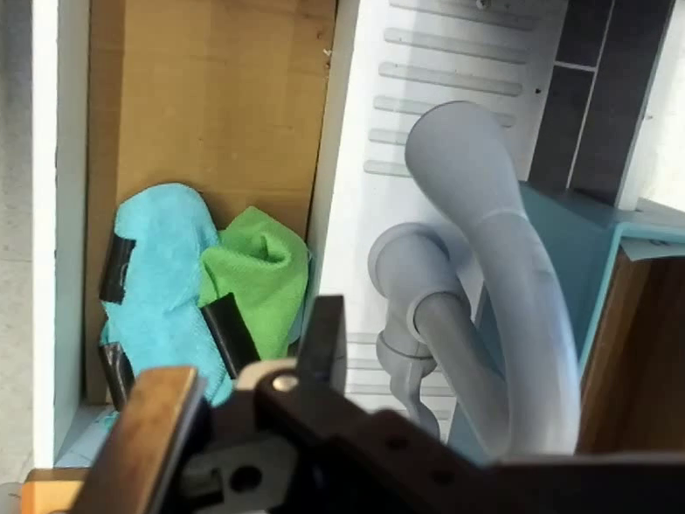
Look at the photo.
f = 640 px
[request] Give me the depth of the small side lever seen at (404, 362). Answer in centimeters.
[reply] I'd estimate 35.1 cm.
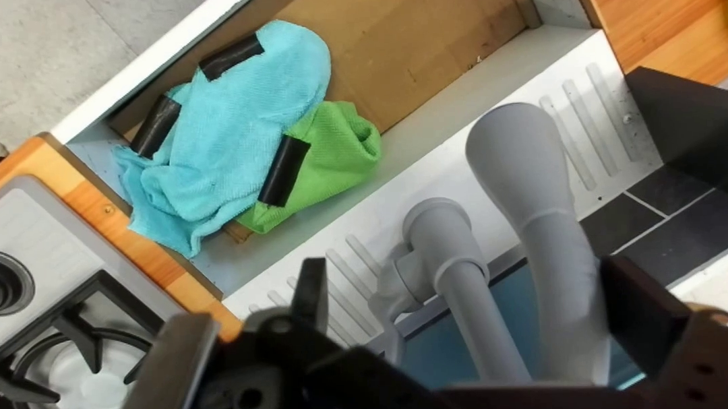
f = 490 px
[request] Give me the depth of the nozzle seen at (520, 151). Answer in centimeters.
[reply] I'd estimate 19.4 cm.
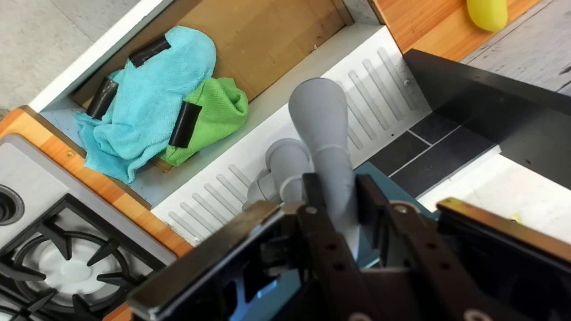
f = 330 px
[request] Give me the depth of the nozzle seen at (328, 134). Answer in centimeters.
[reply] I'd estimate 18.5 cm.
